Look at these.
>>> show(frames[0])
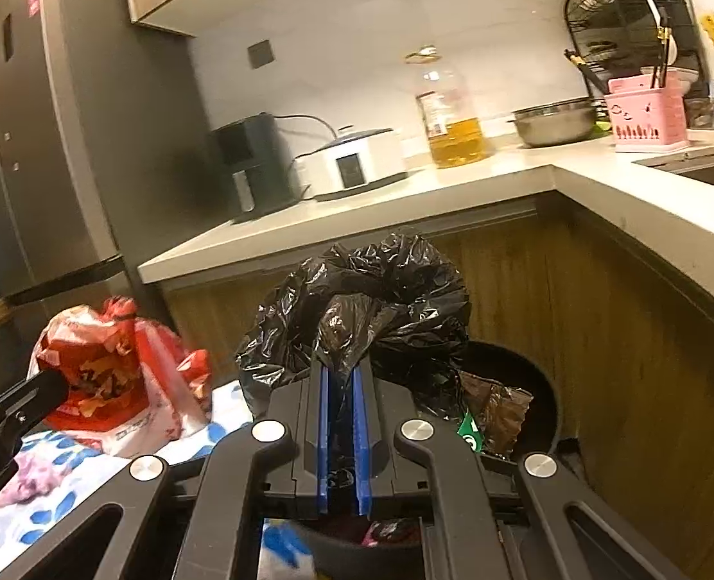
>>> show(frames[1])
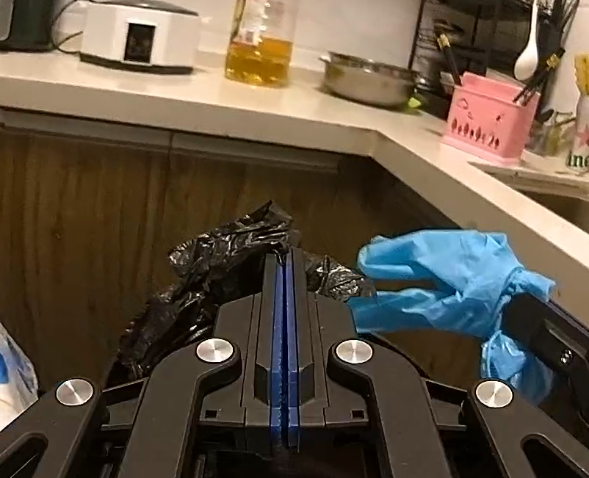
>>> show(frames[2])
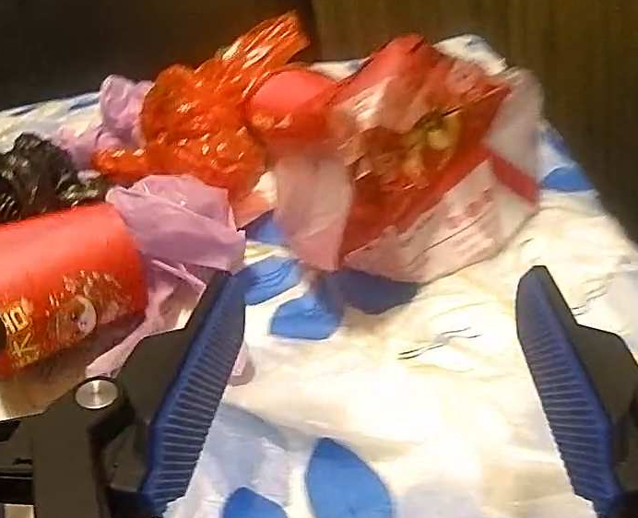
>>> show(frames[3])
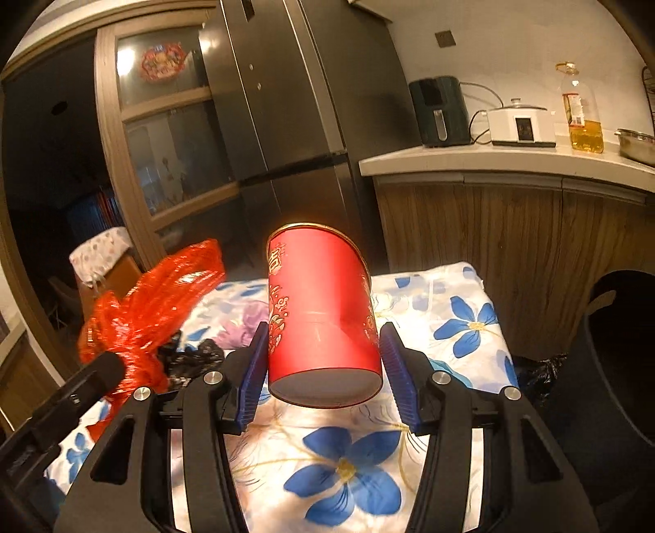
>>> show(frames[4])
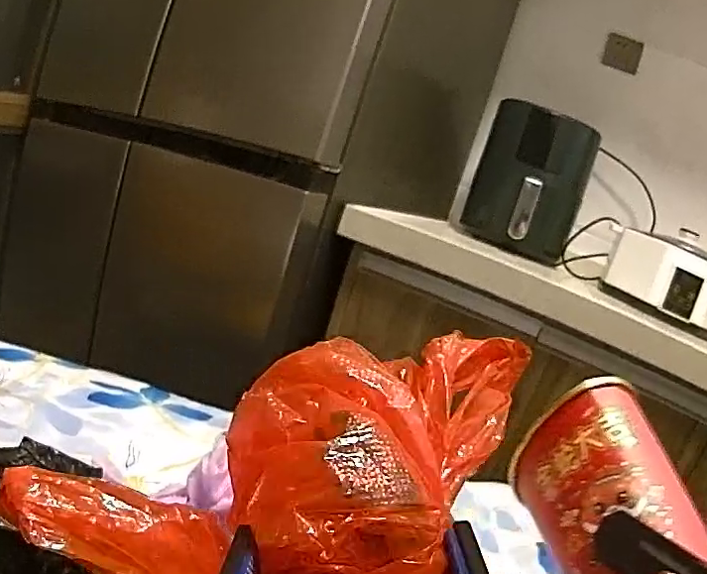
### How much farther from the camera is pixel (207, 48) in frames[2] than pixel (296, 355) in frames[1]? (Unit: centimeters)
87.8 centimeters

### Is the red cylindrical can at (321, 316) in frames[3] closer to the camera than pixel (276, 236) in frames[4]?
yes

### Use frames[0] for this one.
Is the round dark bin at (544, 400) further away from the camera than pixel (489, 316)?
no

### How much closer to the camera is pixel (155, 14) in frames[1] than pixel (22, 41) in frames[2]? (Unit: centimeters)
45.4 centimeters

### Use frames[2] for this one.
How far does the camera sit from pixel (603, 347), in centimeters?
8.8 centimeters

